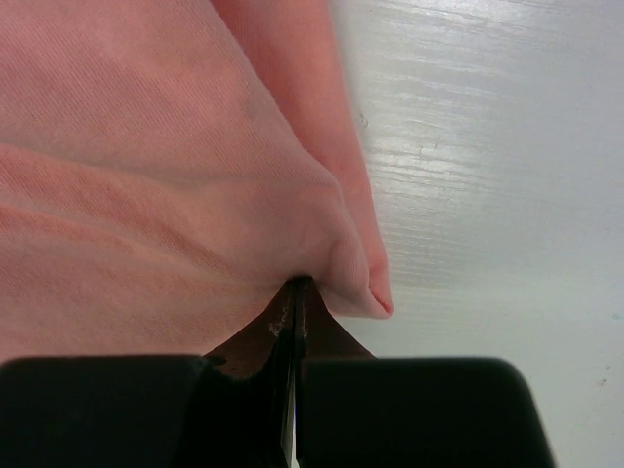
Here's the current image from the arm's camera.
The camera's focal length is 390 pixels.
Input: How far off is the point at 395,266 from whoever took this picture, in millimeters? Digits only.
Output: 149
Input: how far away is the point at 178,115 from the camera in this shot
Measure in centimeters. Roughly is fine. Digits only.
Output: 10
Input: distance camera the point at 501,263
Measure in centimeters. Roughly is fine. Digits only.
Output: 15
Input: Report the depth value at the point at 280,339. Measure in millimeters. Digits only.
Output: 87
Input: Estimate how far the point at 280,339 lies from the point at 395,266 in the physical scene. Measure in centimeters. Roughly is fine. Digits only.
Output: 7
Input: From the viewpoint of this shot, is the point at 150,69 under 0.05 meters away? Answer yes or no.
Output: No.
